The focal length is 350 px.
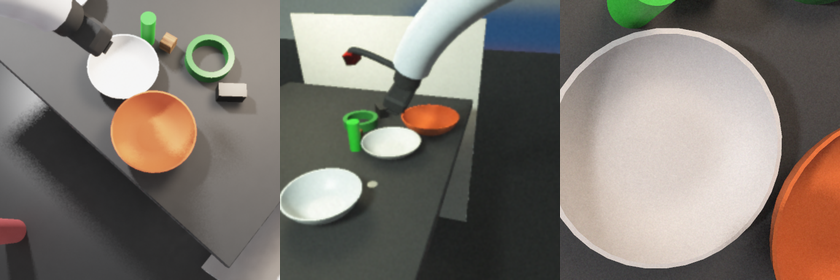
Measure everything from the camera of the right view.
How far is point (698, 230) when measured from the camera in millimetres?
237

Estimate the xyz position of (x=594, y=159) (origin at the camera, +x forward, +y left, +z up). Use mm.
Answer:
(218, 66, -12)

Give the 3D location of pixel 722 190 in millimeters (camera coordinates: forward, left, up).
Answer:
(245, -16, -35)

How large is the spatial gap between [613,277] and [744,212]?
10.2 centimetres

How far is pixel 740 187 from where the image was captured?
243mm

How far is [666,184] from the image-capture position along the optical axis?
239 millimetres

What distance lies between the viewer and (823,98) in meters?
0.27

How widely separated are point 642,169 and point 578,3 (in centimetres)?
11.0

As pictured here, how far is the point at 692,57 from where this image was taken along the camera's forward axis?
0.22m

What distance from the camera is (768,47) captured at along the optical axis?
9.79 inches

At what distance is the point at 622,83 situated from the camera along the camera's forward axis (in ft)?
0.70

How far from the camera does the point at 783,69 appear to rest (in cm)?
25.5

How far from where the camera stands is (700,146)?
0.24 metres

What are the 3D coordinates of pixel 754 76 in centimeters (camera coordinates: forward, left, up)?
(21.6, -3.3, 3.9)
